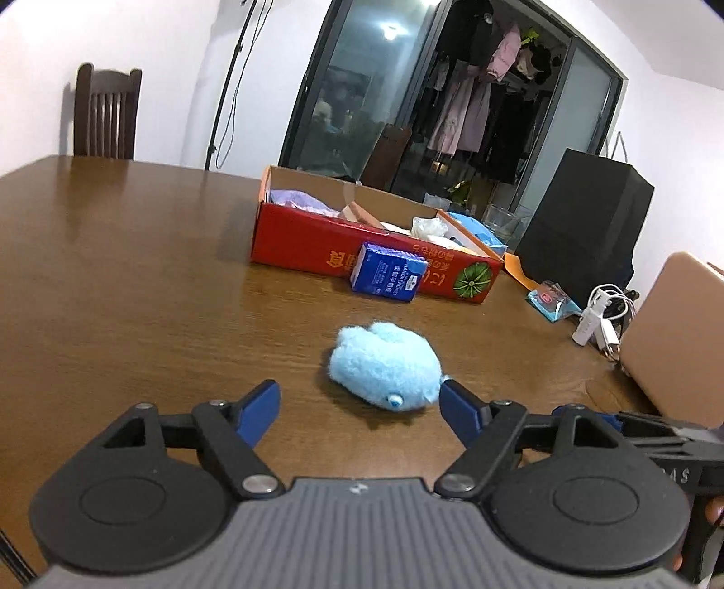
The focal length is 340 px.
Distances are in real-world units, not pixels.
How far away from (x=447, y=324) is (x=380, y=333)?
14.2 cm

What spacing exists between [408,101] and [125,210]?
1.904m

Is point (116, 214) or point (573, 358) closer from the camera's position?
point (116, 214)

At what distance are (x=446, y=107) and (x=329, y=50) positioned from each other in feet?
5.495

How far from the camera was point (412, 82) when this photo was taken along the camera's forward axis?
173.3cm

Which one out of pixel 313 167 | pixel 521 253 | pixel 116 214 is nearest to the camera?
pixel 116 214

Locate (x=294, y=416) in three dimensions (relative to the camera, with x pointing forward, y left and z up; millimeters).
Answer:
(209, 43, -74)

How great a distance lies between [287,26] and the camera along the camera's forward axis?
133.9 centimetres

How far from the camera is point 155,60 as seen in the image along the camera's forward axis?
2.831 feet

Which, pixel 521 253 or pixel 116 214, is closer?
pixel 116 214

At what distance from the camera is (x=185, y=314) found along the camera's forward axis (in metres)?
0.253

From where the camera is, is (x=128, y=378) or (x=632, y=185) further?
(x=632, y=185)

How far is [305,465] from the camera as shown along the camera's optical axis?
7.07 inches

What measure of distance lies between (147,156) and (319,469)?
1.531m

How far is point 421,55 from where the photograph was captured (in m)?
1.637

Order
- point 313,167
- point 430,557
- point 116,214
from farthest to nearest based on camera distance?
point 313,167 > point 116,214 > point 430,557

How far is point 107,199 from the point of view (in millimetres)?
386

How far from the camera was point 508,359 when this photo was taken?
1.172 feet

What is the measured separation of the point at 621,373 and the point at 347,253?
0.488 meters

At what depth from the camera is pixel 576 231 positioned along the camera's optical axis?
0.590 meters

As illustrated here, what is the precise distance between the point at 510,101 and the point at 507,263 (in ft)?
10.369

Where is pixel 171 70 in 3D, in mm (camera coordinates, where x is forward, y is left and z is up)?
(1042, 825, 1013)

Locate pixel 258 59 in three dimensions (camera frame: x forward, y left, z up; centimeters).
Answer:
(141.3, 55.3, 131.1)
